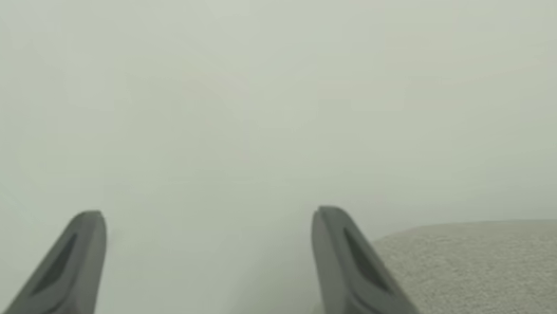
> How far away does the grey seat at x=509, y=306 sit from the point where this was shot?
31.9 centimetres
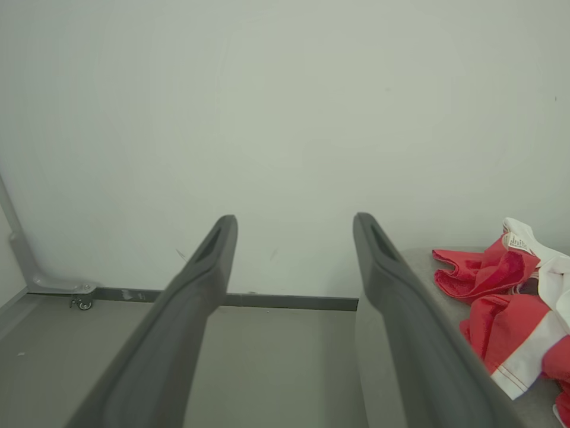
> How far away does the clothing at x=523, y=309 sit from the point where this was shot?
27.7 centimetres
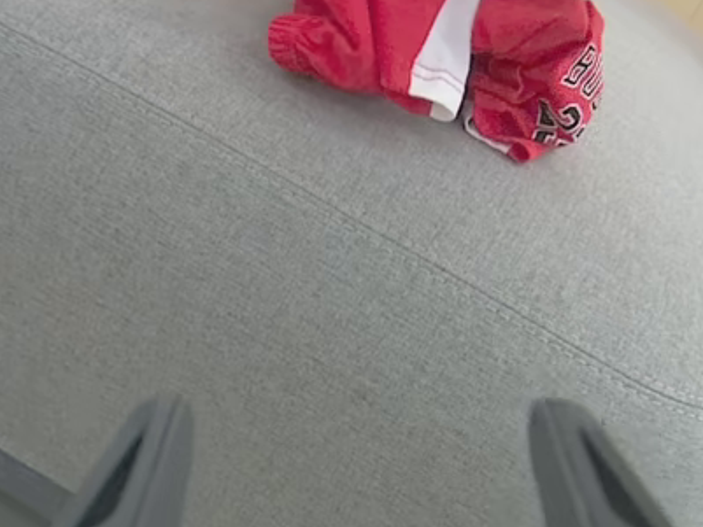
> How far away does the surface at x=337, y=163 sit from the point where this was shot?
41.6 centimetres
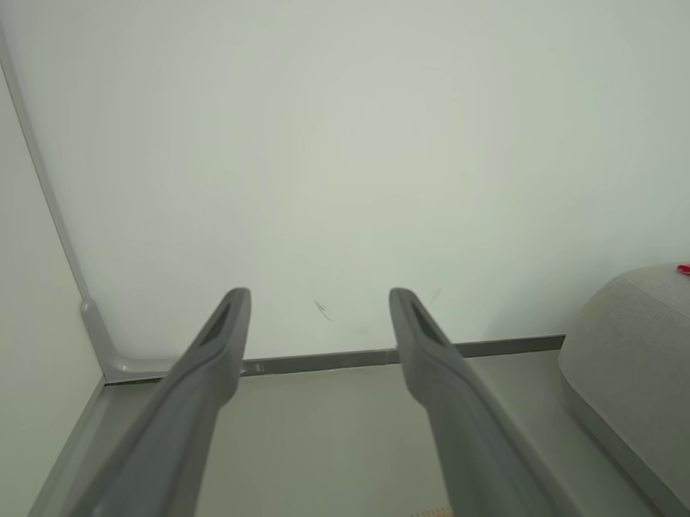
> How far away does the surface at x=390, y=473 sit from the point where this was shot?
64.4 centimetres
